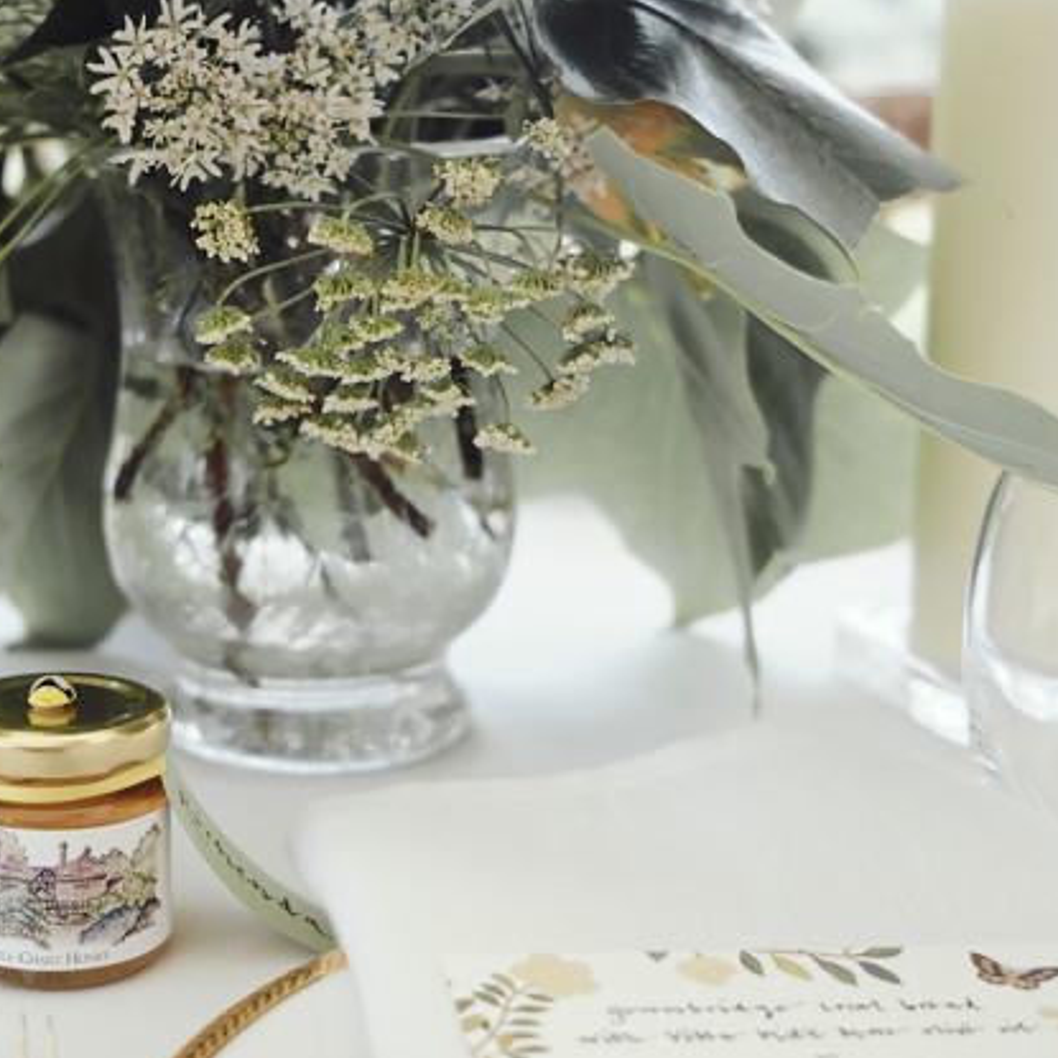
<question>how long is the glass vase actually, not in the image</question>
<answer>0.128 m</answer>
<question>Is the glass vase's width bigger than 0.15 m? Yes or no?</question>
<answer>No</answer>
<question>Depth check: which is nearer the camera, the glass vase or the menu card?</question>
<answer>The menu card</answer>
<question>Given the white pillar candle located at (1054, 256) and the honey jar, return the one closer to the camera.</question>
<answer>The honey jar</answer>
